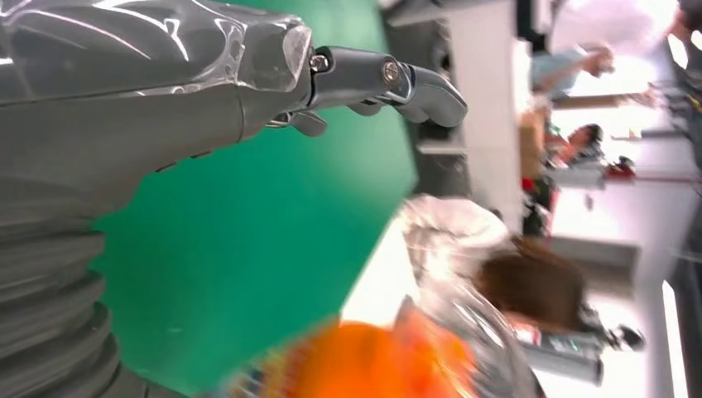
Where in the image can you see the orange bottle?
(372, 365)

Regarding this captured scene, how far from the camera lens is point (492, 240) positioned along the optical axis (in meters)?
1.09
